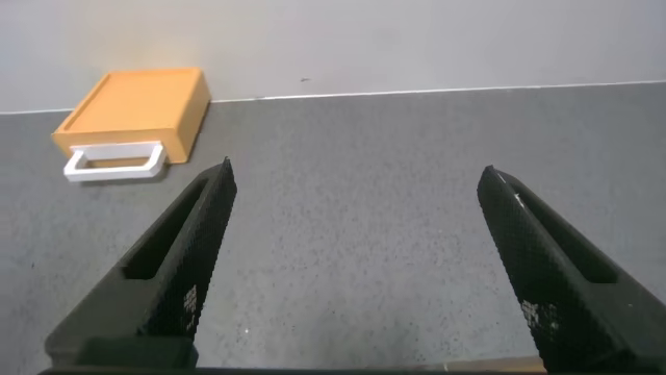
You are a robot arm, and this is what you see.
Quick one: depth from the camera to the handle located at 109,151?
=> Depth: 22.0 inches.
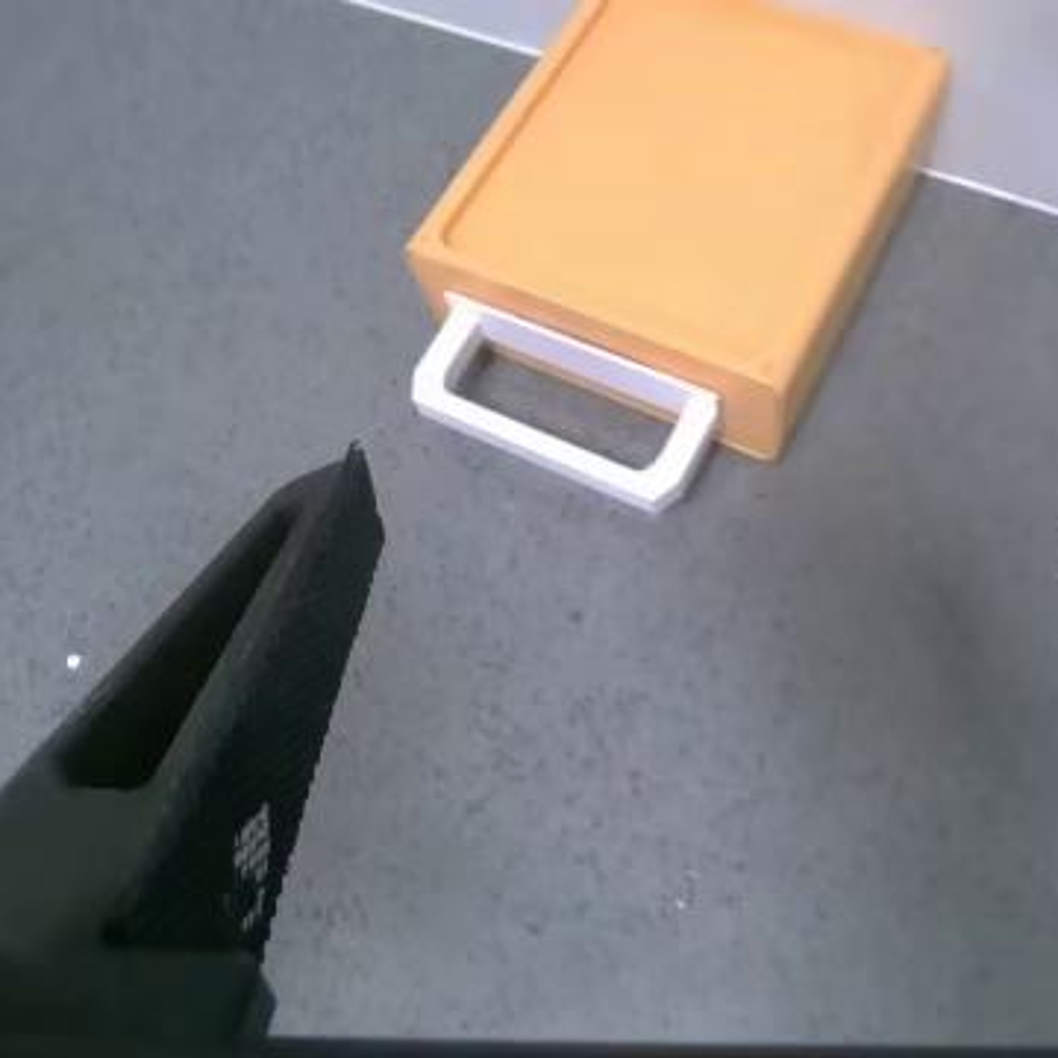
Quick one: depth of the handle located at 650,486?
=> Depth: 17.2 inches.
